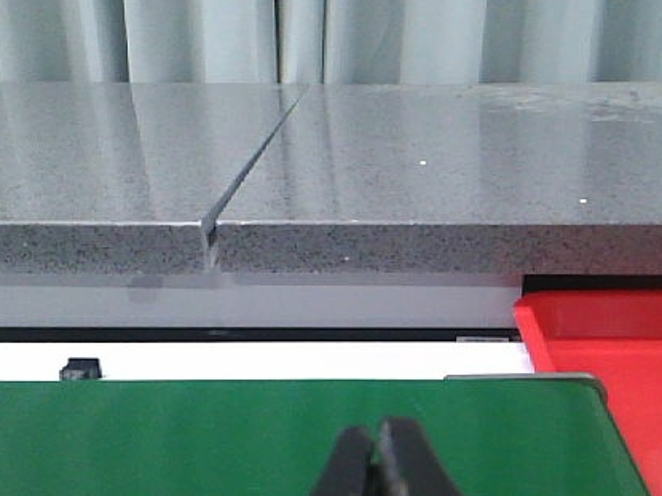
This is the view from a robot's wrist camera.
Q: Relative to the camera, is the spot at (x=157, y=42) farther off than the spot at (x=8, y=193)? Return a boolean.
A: true
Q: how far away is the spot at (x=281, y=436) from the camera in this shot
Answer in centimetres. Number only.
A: 34.7
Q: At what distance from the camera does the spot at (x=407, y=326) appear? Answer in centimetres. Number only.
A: 57.9
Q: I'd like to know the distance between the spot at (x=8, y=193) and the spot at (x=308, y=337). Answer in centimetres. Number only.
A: 25.5
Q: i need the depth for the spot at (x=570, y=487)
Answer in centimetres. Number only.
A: 30.7
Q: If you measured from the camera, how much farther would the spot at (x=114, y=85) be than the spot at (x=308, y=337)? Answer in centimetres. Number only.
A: 51.6
